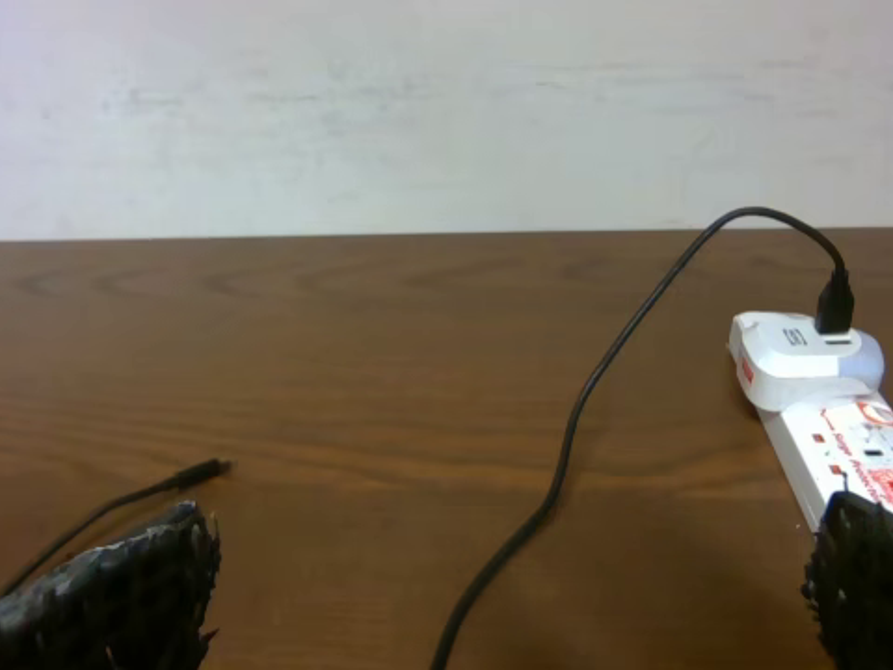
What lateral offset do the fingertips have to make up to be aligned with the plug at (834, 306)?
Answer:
Laterally, the plug at (834, 306) lies away from the gripper tips by 7.0 inches right.
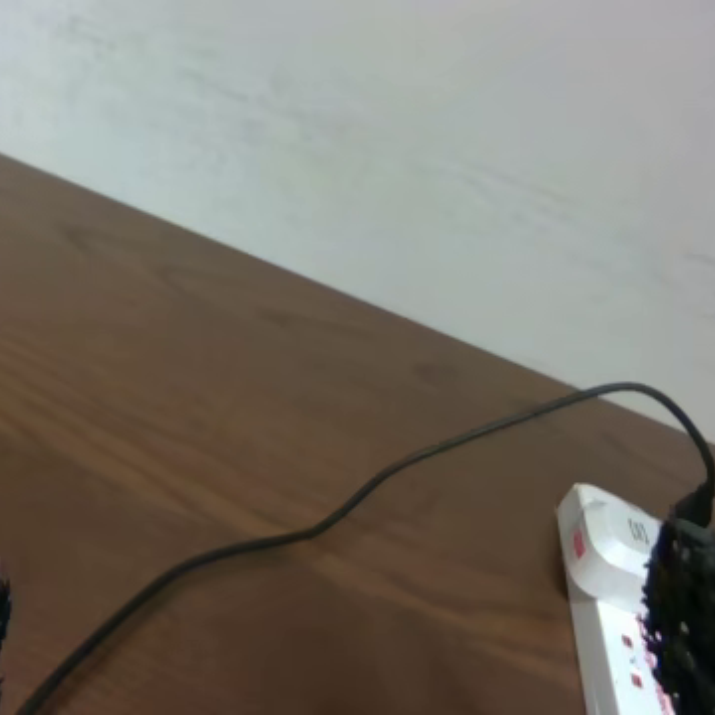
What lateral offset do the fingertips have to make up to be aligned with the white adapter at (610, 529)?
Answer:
Laterally, the white adapter at (610, 529) lies away from the gripper tips by 6.2 inches right.
